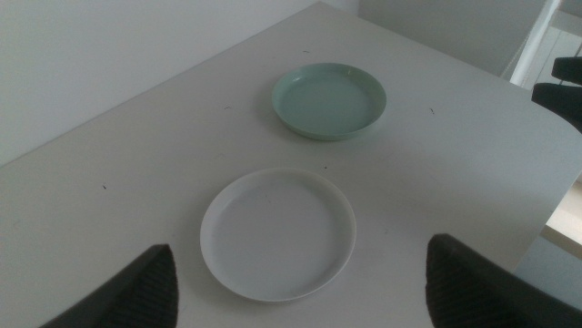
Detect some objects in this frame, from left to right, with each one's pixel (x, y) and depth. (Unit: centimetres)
1. white plate: [273, 234]; 51.6 cm
2. green plate: [329, 101]; 71.1 cm

